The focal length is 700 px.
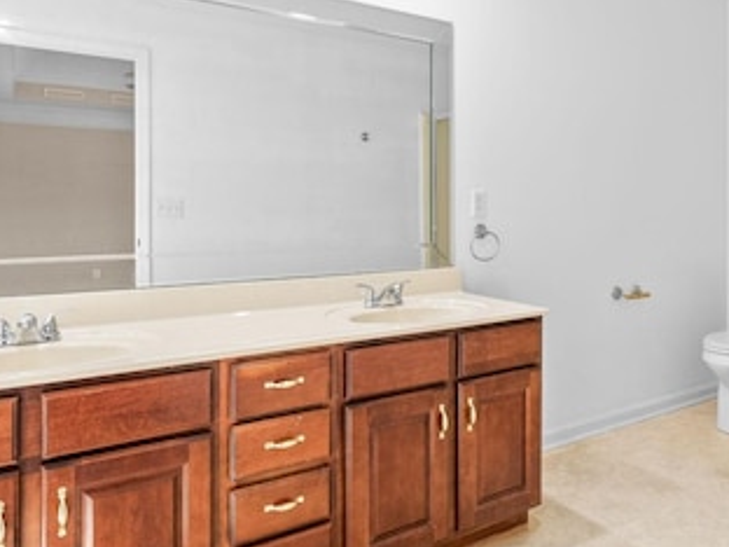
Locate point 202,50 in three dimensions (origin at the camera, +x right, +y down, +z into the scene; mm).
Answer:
(-535, -757, 2386)

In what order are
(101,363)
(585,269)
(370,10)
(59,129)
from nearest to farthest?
1. (101,363)
2. (59,129)
3. (370,10)
4. (585,269)

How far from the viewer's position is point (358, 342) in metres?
2.09

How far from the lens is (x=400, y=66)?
8.99ft

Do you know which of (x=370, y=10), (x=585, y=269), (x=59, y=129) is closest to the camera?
(x=59, y=129)

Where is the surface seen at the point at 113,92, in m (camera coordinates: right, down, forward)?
(-0.77, -0.58, 2.28)

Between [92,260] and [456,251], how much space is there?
4.48ft

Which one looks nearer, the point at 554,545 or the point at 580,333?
the point at 554,545

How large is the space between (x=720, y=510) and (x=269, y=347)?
185 cm

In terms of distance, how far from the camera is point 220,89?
7.97 ft

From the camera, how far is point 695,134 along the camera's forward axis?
12.2 ft

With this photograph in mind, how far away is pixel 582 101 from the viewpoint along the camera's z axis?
322 centimetres

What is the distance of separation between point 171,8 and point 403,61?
88 centimetres

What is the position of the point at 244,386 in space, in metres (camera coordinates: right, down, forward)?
(-0.30, 0.29, 1.94)

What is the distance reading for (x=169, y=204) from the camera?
2379mm

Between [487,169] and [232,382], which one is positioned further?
[487,169]

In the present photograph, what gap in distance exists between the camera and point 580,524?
2541 mm

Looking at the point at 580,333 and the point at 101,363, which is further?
the point at 580,333

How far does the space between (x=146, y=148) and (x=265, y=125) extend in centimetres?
41

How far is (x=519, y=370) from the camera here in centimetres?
242

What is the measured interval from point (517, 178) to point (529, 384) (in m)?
1.01

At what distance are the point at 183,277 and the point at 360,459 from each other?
83cm

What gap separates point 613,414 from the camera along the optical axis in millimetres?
3468
